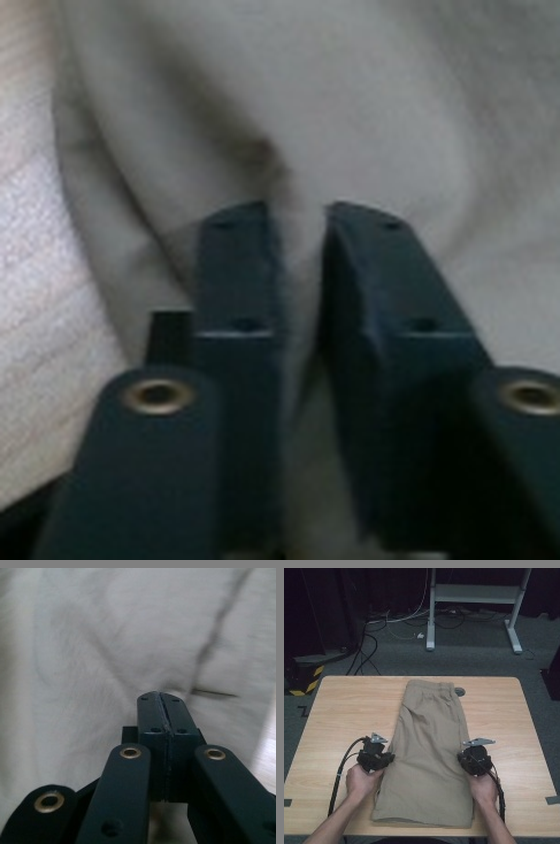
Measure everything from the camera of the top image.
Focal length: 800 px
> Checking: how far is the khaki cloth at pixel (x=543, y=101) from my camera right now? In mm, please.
116 millimetres
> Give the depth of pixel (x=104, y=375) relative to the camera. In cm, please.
10.9 centimetres
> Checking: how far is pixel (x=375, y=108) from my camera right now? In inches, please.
4.4 inches
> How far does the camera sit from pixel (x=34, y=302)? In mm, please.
110 millimetres
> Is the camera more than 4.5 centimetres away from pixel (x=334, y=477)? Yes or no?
yes
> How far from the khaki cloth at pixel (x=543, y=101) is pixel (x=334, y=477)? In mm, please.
63 millimetres
